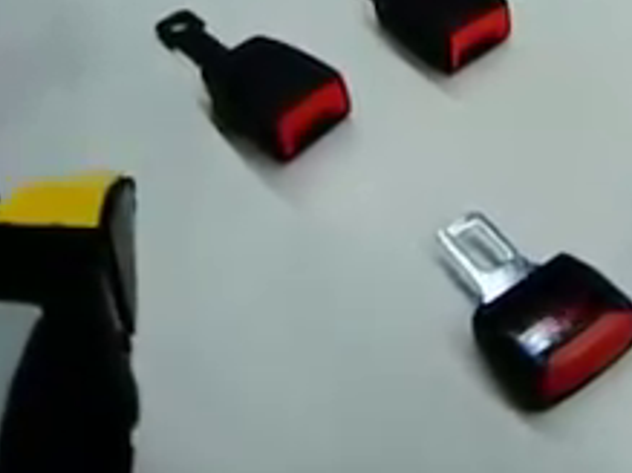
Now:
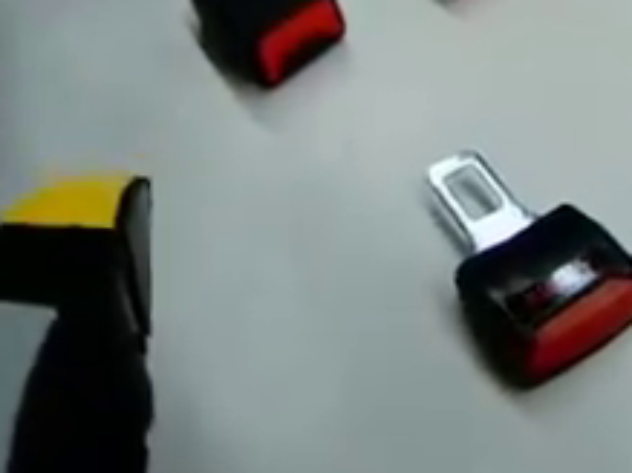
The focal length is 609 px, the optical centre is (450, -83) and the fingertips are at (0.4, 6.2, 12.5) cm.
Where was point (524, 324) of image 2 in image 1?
[536, 355]
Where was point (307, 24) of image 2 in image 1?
[318, 104]
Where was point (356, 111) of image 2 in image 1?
[367, 180]
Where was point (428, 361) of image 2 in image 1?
[446, 395]
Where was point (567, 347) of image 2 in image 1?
[573, 373]
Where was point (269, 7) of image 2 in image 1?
[282, 88]
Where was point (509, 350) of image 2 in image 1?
[522, 378]
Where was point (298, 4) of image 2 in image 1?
[309, 86]
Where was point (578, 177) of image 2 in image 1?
[569, 229]
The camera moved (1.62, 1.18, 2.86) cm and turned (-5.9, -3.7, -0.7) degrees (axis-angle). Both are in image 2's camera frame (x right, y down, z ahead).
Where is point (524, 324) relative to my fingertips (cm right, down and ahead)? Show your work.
Same point in image 1: (536, 355)
Lens distortion: too large to triangulate
Depth ≈ 14.3 cm
Right of the camera ≈ 2.1 cm
Down from the camera ≈ 11.5 cm
Offset = (right, down, depth) - fingertips = (2.1, 11.5, 14.3) - (0.4, 6.2, 12.5) = (1.7, 5.3, 1.8) cm
Would the fingertips close on that exact spot? no
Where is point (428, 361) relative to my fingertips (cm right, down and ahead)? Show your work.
Same point in image 1: (446, 395)
Lens distortion: too large to triangulate
Depth ≈ 15.4 cm
Right of the camera ≈ -0.7 cm
Down from the camera ≈ 14.0 cm
Offset = (right, down, depth) - fingertips = (-0.7, 14.0, 15.4) - (0.4, 6.2, 12.5) = (-1.1, 7.8, 2.9) cm
Would the fingertips close on that exact spot? no
